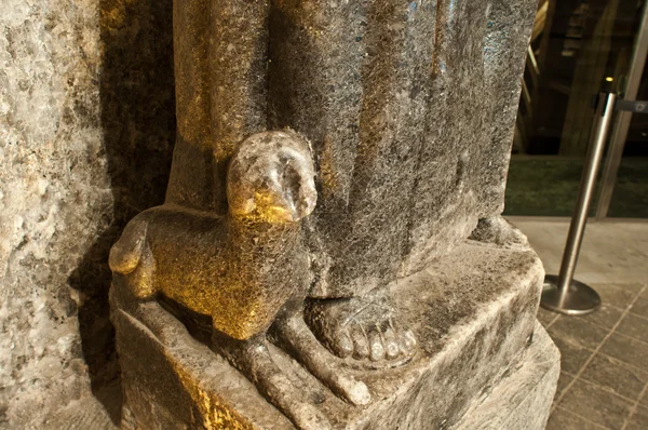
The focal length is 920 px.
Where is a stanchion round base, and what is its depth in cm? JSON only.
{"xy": [572, 298], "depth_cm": 439.0}
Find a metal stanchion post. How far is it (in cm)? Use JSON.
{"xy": [566, 283], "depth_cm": 445.1}
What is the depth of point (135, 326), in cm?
242.9
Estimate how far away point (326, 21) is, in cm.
208.6
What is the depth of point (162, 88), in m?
2.693
